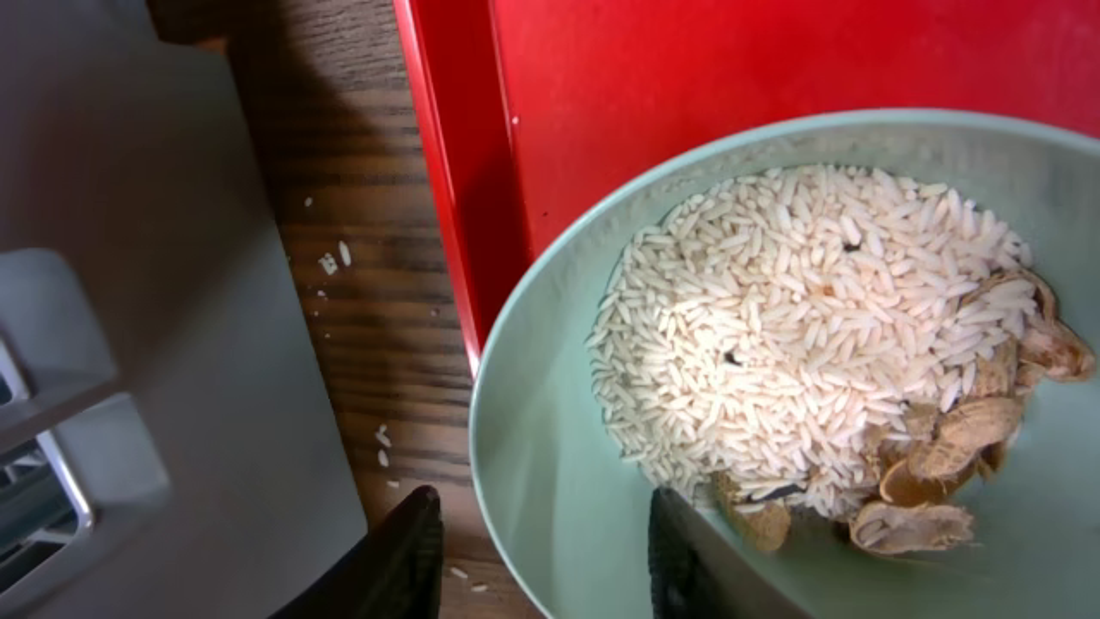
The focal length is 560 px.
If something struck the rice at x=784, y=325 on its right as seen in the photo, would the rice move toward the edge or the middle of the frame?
the middle
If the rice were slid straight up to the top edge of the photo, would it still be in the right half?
yes
